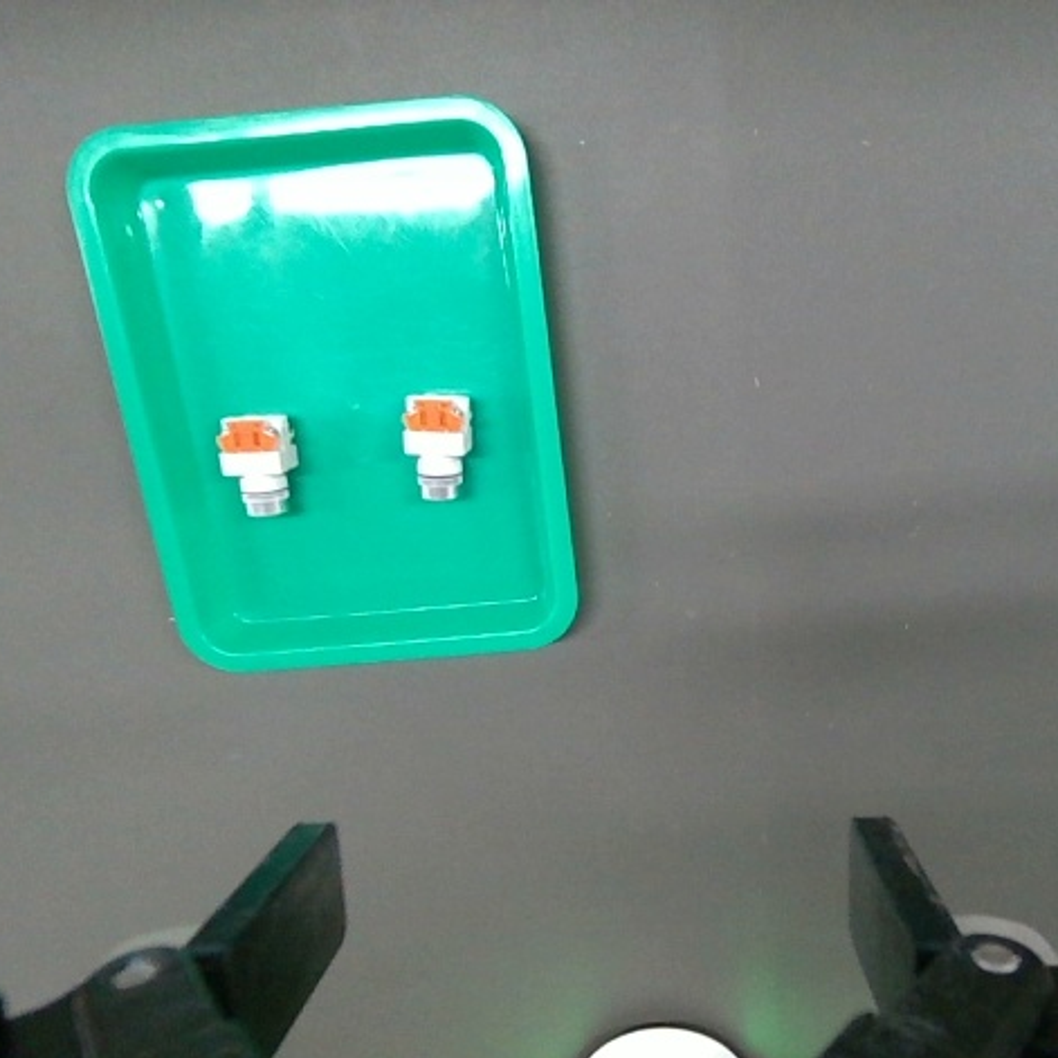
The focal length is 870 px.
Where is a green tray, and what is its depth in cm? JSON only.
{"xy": [333, 609], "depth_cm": 59.3}
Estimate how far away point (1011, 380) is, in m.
0.551
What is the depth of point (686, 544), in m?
0.581
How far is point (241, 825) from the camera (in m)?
0.641
